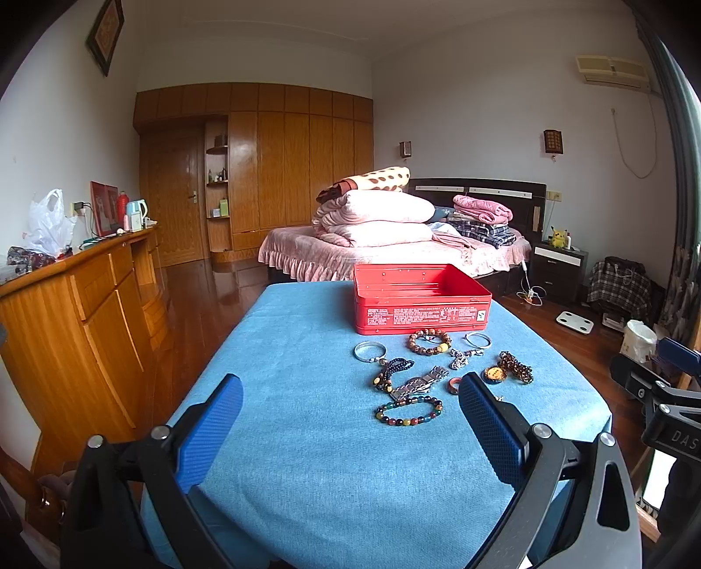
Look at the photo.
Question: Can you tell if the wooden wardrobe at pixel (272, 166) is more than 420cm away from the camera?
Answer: nope

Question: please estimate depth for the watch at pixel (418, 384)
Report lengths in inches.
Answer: around 12.4in

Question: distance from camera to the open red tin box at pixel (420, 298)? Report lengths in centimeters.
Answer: around 43.3cm

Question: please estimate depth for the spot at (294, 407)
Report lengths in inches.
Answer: around 11.5in

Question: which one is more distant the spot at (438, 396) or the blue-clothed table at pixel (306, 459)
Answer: the spot at (438, 396)

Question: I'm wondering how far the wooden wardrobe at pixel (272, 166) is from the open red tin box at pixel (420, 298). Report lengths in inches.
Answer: around 137.3in

